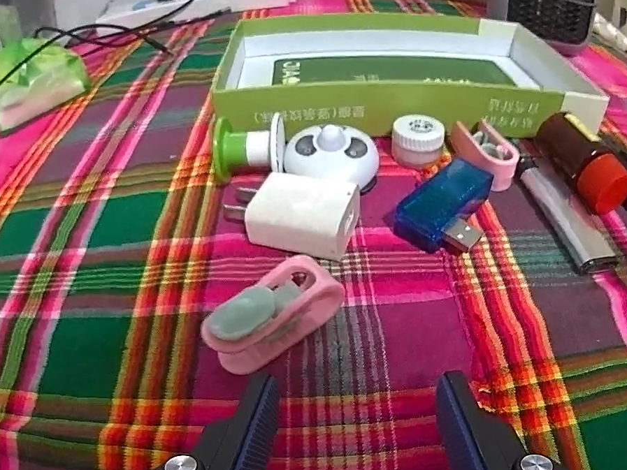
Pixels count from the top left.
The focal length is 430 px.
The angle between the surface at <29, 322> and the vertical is 90 degrees.
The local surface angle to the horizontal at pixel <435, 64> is 2 degrees.
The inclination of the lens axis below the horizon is 44 degrees.
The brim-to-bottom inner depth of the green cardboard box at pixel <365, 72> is 3.3cm.
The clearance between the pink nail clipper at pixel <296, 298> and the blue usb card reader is 4.2cm.
